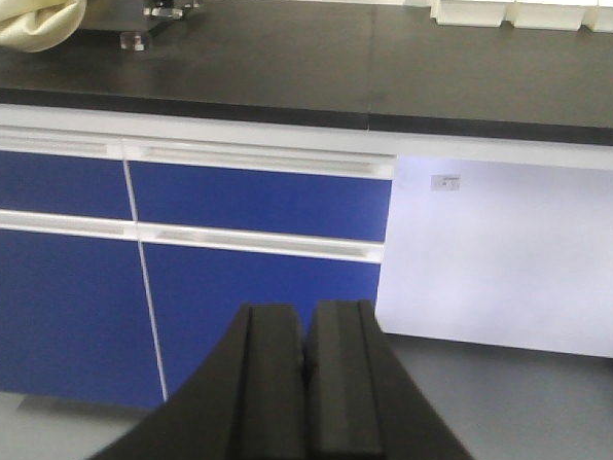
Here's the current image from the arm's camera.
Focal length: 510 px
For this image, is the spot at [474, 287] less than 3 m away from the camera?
Yes
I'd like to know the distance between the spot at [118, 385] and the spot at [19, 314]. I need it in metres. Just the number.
0.229
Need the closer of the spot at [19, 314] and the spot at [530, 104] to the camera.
spot at [530, 104]
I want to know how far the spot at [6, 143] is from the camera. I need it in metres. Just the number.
0.747
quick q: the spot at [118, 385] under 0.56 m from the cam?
No
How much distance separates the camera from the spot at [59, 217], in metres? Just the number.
0.809
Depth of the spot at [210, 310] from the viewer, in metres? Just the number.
0.878
